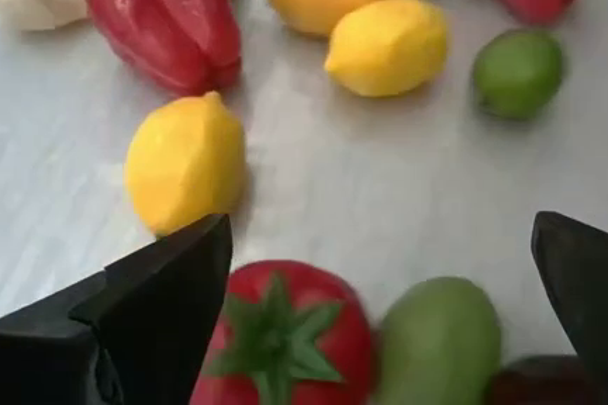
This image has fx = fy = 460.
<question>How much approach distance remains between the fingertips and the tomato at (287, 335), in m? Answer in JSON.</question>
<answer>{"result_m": 0.019}</answer>
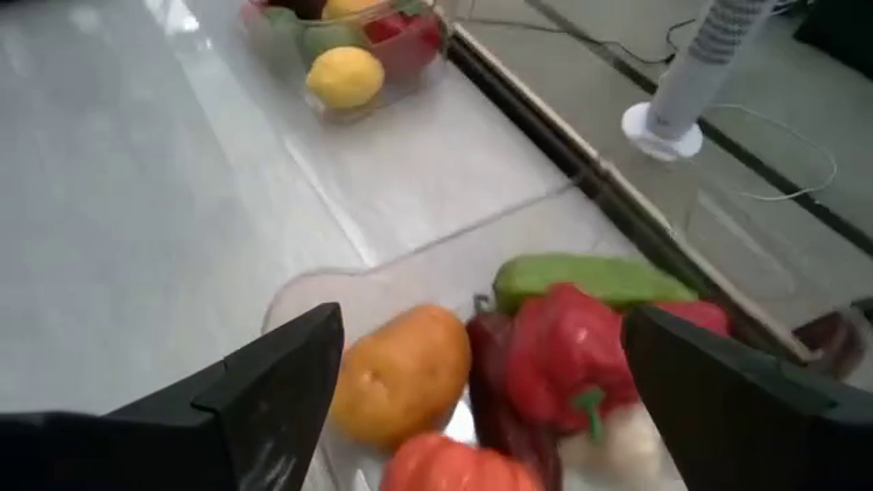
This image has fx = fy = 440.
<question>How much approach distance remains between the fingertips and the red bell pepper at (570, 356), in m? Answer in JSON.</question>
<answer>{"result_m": 0.091}</answer>
